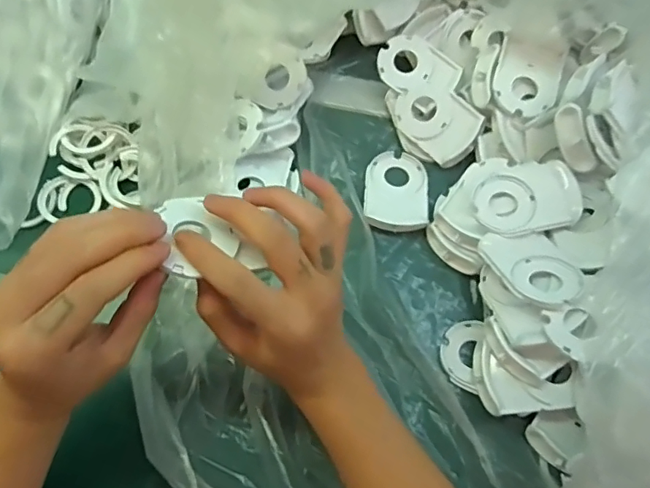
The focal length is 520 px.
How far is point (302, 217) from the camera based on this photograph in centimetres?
29.2

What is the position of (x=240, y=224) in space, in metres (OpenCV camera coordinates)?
(-0.046, -0.011, 0.282)

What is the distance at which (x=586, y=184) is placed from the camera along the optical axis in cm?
44.6

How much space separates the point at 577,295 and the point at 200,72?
13.34 inches

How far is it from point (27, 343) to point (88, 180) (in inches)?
10.29

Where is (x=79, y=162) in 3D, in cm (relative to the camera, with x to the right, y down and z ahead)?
(-22.2, -7.4, 47.0)

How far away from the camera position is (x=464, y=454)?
385 millimetres

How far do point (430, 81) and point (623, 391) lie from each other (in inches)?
12.47

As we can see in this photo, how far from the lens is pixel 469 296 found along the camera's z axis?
1.474 feet

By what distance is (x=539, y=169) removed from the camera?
17.36 inches

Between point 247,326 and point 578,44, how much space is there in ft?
1.42

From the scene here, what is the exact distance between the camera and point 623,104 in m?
0.41

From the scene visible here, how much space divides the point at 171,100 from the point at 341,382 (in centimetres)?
25.9

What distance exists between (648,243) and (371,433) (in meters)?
0.23

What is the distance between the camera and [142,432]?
0.37m

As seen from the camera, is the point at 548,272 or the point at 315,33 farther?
the point at 315,33

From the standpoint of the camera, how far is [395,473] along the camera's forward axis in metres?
0.34

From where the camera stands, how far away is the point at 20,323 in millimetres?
246

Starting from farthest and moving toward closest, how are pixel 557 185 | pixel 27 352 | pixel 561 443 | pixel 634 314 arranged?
pixel 557 185 > pixel 561 443 > pixel 634 314 > pixel 27 352

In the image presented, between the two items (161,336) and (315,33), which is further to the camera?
(315,33)

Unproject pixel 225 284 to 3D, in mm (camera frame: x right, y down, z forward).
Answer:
(-53, 22, 277)

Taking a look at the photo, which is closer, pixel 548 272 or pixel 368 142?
pixel 548 272

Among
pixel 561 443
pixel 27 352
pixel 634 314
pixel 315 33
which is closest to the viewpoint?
pixel 27 352
